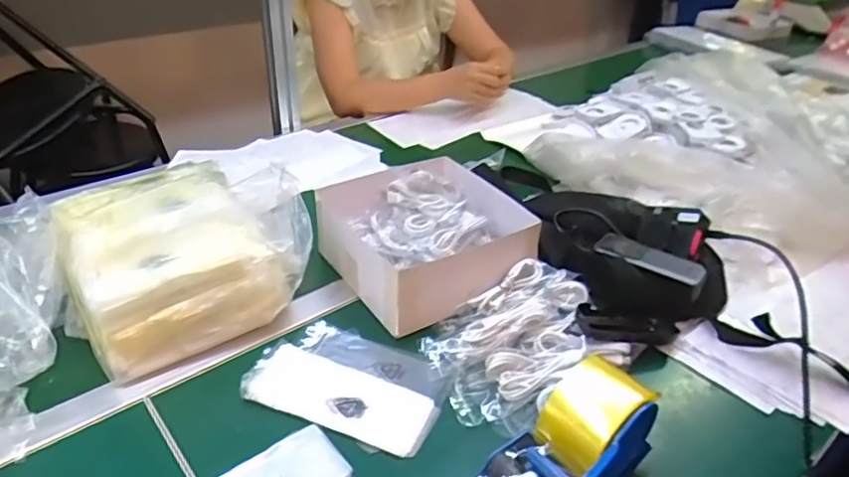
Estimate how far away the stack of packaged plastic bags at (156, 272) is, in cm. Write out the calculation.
Opposite edges: (72, 300), (258, 222)
Physical size ≈ 22.8 cm
Size in the image = √((258 - 72)² + (300 - 222)²) = 202 px
Focal length ≈ 590 px
Distance = focal length · physical size / size in the image = 590 · 22.8 / 202 = 66.6 cm
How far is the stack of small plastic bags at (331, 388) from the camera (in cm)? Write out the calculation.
Opposite edges: (265, 353), (437, 418)
Physical size ≈ 18.5 cm
Size in the image = √((437 - 265)² + (418 - 353)²) = 184 px
Distance = focal length · physical size / size in the image = 590 · 18.5 / 184 = 59.3 cm
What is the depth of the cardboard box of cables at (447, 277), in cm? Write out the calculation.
Opposite edges: (351, 289), (501, 190)
Physical size ≈ 22.5 cm
Size in the image = √((501 - 351)² + (289 - 190)²) = 180 px
Distance = focal length · physical size / size in the image = 590 · 22.5 / 180 = 73.8 cm
